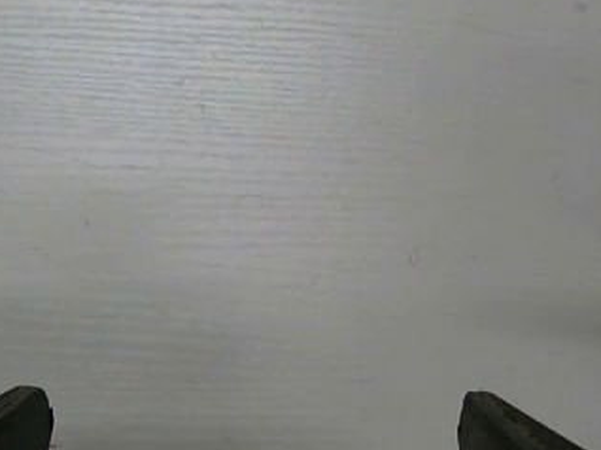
> At what distance from the camera does pixel column 159, row 286 appear? Answer in a sentence.
It's about 0.263 meters away.
> In this picture, how far from the camera is pixel column 314, row 174? Answer in a sentence.
I'd estimate 0.279 meters.
> How far away does pixel column 513, row 57 sit from the point where this was shot? Answer in a sentence.
It's about 0.302 meters away.
> How far apart, point to point, are pixel column 480, row 123 and pixel column 343, row 129? Answer in a sentence.
It comes to 0.056 meters.
> What's the range from the camera to pixel column 343, row 129? Answer in a sentence.
The depth is 0.282 meters.
> How far away does pixel column 312, row 294 sit from the point where this was shot? Tell me briefly.
Looks like 0.278 meters.
> Find the depth of pixel column 569, row 74. Tell me briefly.
Roughly 0.308 meters from the viewpoint.
> Less than 0.2 meters from the camera: is that where pixel column 480, row 123 is? Yes or no?
no
